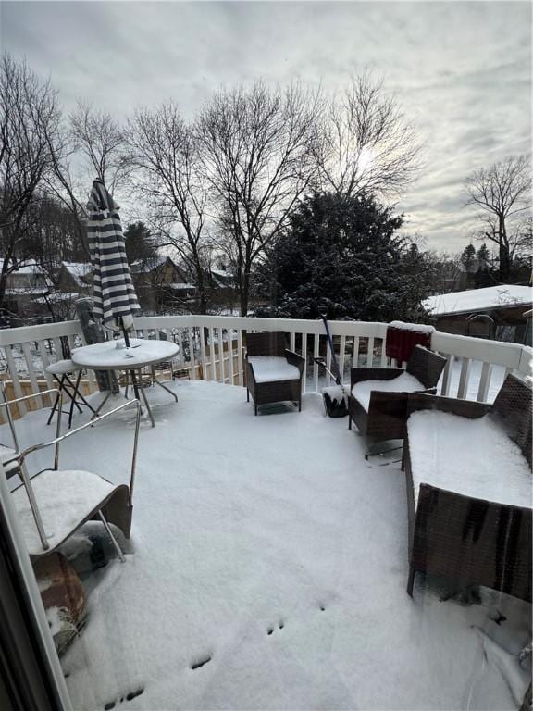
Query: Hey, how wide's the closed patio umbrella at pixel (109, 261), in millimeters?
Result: Somewhere near 270 mm.
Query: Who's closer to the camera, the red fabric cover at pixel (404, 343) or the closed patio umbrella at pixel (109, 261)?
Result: The closed patio umbrella is nearer.
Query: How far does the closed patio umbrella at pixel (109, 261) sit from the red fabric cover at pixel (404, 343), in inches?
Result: Straight line: 106.1 in.
